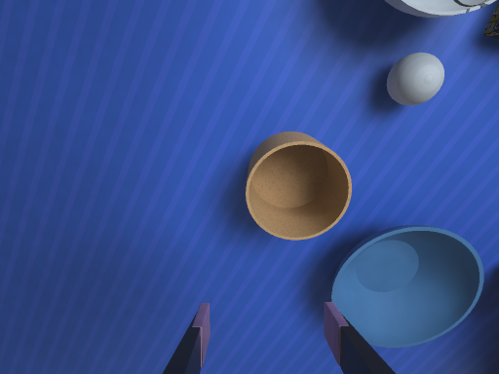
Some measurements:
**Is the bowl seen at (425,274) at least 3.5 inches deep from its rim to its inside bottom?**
No

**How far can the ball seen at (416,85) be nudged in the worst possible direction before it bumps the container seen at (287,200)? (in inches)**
2.8

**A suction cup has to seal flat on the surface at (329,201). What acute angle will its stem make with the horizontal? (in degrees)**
1

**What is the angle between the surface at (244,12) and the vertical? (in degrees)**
90

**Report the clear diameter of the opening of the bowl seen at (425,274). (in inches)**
5.7

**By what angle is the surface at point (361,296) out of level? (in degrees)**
39

